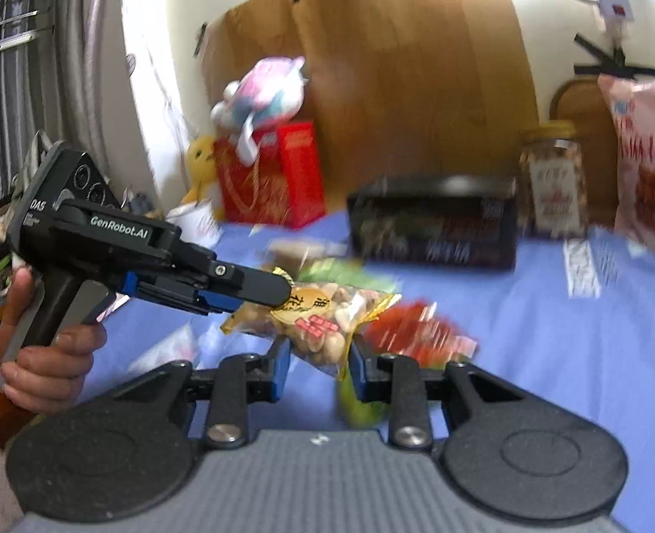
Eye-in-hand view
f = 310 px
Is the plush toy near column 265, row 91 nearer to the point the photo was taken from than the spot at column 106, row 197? No.
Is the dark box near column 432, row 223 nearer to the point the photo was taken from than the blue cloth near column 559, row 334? No.
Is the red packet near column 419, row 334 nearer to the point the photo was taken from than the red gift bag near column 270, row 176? Yes.
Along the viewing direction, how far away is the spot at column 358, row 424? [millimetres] 173 millimetres.
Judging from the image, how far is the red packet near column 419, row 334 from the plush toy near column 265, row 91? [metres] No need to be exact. 0.47 metres.
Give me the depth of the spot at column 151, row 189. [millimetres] 806 millimetres.
